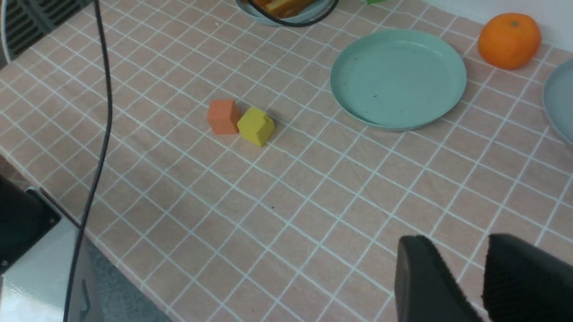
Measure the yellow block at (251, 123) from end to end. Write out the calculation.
Physical size ≈ 4.7 cm
Edge pixels: (242, 116), (269, 137)
Apparent size = √((269 − 242)² + (137 − 116)²) = 34 px
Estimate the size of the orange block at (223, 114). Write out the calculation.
Physical size ≈ 4.9 cm
Edge pixels: (223, 100), (223, 134)
Apparent size = 134 − 100 = 34 px
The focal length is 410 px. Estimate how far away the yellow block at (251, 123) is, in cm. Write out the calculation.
Depth = focal length × physical size ÷ apparent size = 410 × 4.7 ÷ 34 = 56.7 cm
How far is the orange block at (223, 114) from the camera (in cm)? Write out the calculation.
Depth = focal length × physical size ÷ apparent size = 410 × 4.9 ÷ 34 = 59.1 cm
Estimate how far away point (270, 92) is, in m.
0.622
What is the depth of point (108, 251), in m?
0.522
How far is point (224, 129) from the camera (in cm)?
58.4
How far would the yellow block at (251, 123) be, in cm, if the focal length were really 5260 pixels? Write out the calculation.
Depth = focal length × physical size ÷ apparent size = 5260 × 4.7 ÷ 34 = 727.1 cm
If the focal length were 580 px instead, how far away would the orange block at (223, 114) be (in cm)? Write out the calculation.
Depth = focal length × physical size ÷ apparent size = 580 × 4.9 ÷ 34 = 83.6 cm
